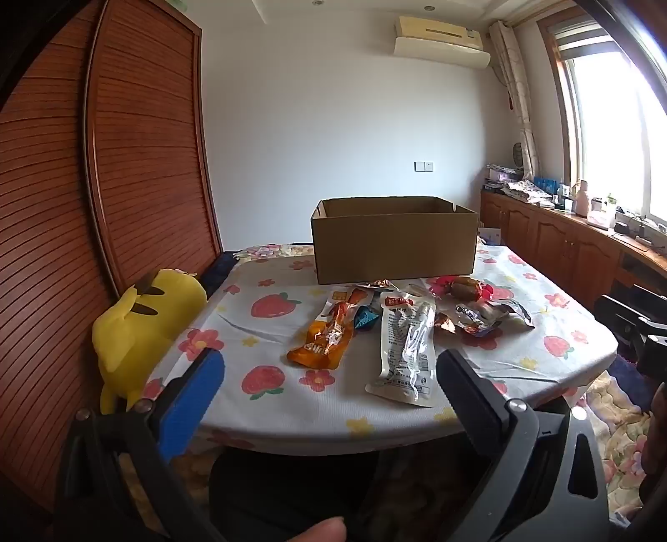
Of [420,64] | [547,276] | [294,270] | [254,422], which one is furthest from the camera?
[420,64]

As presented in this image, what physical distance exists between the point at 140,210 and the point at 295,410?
799mm

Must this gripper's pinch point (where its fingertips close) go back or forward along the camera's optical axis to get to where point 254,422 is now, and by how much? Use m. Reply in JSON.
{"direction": "forward", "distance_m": 0.073}

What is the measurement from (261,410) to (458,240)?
41.0cm

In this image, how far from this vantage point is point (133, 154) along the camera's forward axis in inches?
22.42

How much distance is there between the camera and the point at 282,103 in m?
1.718

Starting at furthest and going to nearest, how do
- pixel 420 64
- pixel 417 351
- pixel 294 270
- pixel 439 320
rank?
pixel 420 64 > pixel 294 270 > pixel 439 320 > pixel 417 351

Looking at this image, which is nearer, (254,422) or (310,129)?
(254,422)

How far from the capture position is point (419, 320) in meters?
0.285

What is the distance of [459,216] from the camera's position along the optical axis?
0.401 metres

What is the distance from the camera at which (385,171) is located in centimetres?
197.8

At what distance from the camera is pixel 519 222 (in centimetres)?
150.7

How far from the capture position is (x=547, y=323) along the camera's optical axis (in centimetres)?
27.6

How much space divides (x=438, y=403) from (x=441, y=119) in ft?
7.513

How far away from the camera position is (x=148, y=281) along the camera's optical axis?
1.847 feet

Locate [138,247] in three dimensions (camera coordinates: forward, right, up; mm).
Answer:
(638, -608, 92)

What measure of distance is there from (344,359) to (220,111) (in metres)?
2.293

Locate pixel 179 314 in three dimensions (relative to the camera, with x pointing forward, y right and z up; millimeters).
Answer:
(557, -378, -93)

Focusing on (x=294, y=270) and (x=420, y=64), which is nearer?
(x=294, y=270)

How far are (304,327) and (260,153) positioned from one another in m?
1.980

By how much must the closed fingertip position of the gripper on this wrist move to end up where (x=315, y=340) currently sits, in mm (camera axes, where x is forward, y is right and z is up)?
(175, -19, -42)

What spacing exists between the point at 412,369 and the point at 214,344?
0.253 m

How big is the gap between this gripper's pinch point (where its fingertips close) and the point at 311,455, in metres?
0.149

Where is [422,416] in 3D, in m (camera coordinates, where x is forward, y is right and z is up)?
(0.196, 0.083, -0.126)

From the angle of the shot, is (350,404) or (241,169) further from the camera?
(241,169)

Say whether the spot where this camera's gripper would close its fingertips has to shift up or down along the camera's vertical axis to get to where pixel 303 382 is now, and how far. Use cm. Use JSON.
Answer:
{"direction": "down", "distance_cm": 7.5}

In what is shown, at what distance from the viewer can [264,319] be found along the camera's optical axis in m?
0.372
